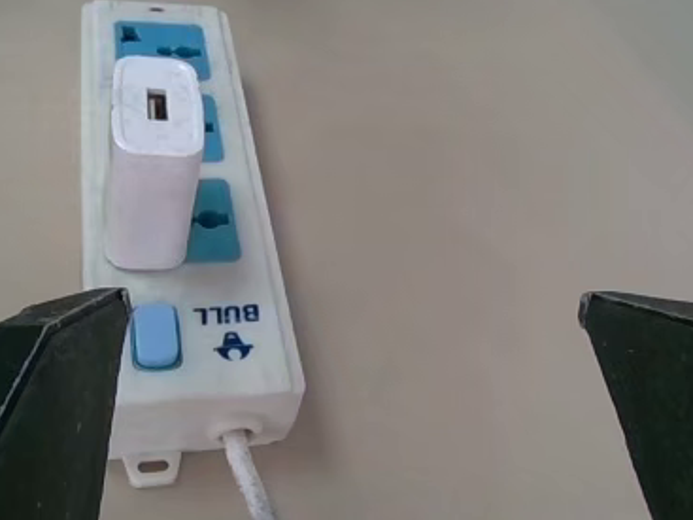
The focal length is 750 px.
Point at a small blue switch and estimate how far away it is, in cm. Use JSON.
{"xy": [153, 320], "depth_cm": 20.3}
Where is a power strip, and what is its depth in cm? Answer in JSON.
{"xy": [208, 371], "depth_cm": 20.1}
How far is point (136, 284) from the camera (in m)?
0.213
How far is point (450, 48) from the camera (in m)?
0.388
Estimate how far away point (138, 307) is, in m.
0.204
